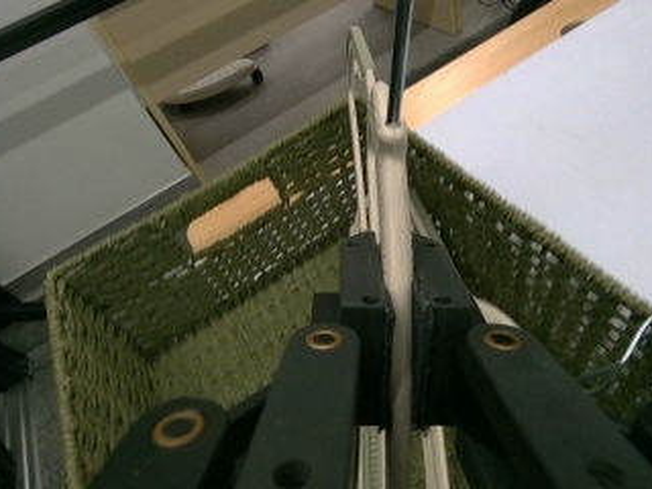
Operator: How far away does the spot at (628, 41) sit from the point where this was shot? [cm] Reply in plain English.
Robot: Relative to the camera, the spot at (628, 41) sits at a depth of 47 centimeters.
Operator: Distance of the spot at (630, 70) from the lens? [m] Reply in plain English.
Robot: The spot at (630, 70) lies at roughly 0.44 meters from the camera.
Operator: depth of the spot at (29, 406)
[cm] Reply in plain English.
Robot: The spot at (29, 406) has a depth from the camera of 121 centimeters.
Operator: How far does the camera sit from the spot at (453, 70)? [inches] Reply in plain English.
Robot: The spot at (453, 70) has a depth from the camera of 22 inches.
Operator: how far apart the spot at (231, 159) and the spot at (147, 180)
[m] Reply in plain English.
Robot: Measured point to point, the spot at (231, 159) and the spot at (147, 180) are 0.30 meters apart.
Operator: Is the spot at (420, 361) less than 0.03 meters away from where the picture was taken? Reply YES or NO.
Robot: NO.
